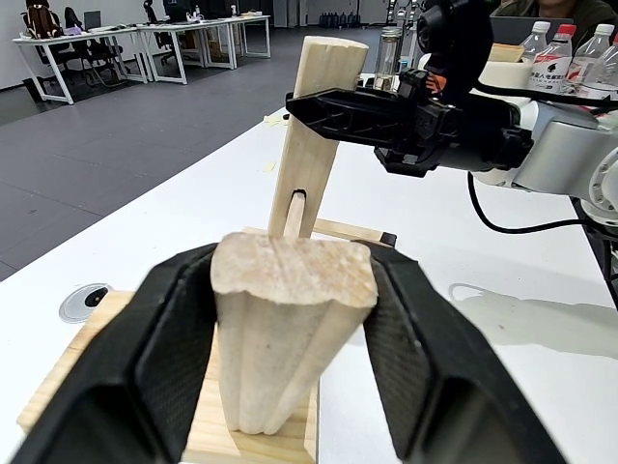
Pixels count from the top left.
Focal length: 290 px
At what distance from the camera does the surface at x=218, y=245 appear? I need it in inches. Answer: About 3.2 inches
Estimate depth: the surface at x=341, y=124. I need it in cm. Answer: About 19.1 centimeters
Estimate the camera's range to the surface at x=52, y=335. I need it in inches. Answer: About 12.7 inches
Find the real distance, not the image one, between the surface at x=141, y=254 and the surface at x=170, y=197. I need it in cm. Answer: About 17.3 centimeters
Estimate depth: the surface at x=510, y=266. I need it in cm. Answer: About 39.1 centimeters
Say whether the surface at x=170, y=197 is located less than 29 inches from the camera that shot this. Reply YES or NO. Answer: YES
